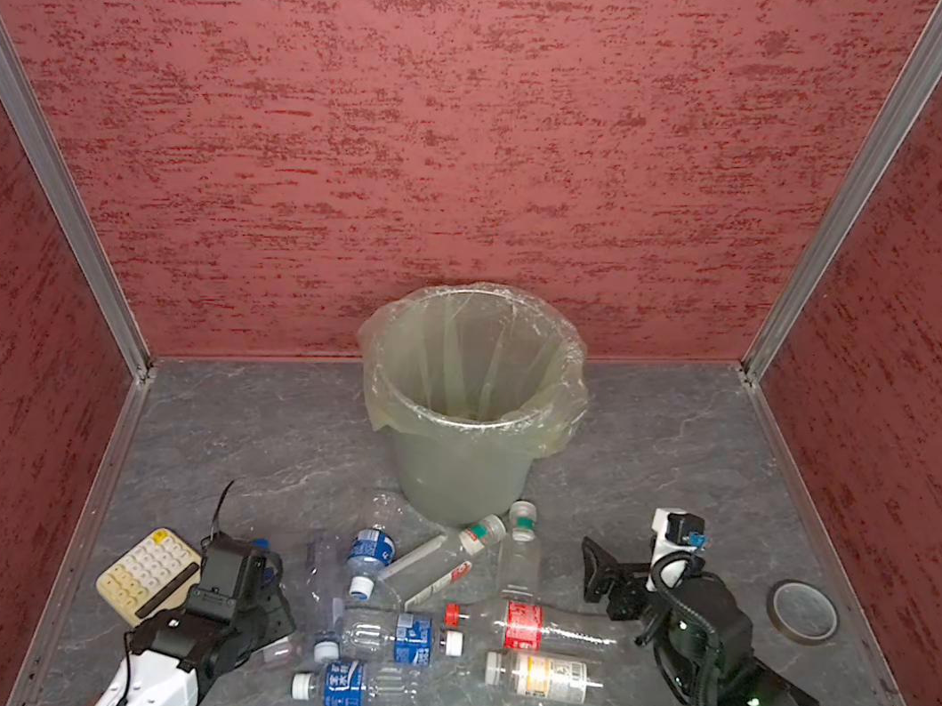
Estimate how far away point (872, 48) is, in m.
0.834
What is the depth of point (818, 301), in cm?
108.9
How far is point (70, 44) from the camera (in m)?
0.838
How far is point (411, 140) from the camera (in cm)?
92.3
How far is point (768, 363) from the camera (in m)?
1.233
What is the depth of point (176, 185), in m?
0.993
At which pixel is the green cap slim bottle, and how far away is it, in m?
(437, 558), 0.967 m
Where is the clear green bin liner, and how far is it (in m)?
(507, 362), 0.980 m
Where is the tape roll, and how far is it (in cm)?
(801, 606), 93.6 cm
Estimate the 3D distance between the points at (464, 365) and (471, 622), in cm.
39.2
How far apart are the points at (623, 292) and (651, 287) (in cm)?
5.1
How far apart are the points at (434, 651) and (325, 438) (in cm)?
43.3
